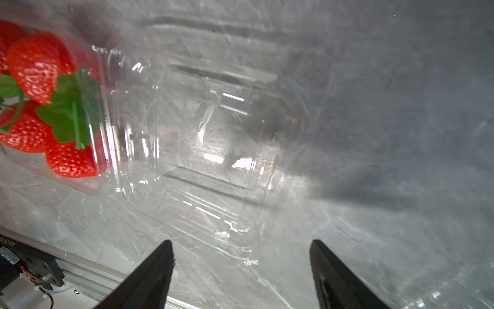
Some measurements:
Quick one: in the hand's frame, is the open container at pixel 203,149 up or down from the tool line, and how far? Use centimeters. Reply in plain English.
In the tool frame, the open container at pixel 203,149's up/down displacement from the approach line is 3.4 cm up.
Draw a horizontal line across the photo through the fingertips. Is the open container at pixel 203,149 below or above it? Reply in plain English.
In the photo, the open container at pixel 203,149 is above the fingertips.
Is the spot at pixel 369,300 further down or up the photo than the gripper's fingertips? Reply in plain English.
The spot at pixel 369,300 is further down in the photo.
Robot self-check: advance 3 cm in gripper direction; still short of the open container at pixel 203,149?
Yep
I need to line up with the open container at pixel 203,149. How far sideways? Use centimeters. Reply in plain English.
The off-center distance of the open container at pixel 203,149 from the gripper centerline is 2.8 cm to the left.
